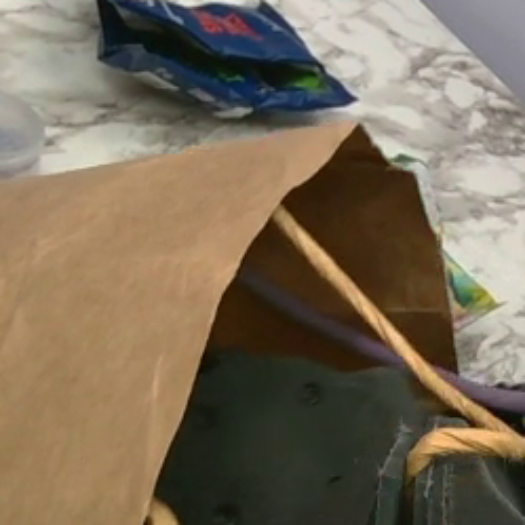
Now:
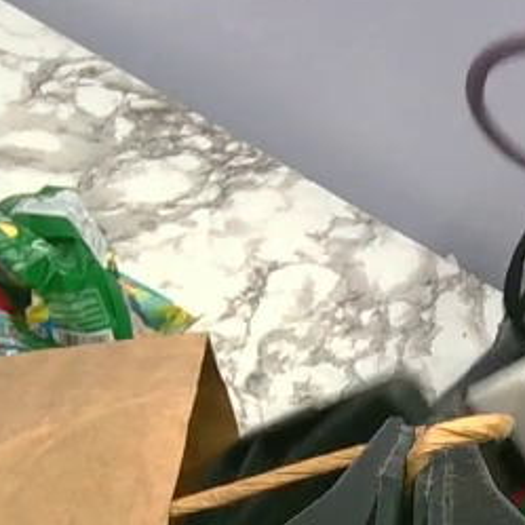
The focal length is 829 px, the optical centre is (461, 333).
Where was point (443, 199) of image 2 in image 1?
out of view
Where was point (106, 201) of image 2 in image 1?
[447, 183]
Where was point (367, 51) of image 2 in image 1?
out of view
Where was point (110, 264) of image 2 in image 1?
[438, 237]
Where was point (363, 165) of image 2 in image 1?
out of view
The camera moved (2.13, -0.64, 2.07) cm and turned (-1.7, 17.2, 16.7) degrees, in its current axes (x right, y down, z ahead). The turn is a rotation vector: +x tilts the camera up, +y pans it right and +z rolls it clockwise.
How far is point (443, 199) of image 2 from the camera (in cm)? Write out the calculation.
Same point in image 1: out of view, so can't triangulate
Estimated depth ≈ 85.8 cm
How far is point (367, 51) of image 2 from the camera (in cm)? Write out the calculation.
Same point in image 1: out of view, so can't triangulate
Estimated depth ≈ 79.6 cm
